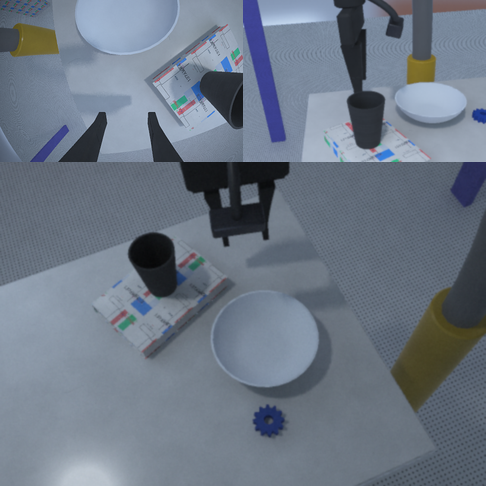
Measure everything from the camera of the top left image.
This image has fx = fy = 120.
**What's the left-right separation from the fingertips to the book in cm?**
right: 9.9 cm

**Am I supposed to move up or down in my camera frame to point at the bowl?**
up

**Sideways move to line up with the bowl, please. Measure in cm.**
left: 0.2 cm

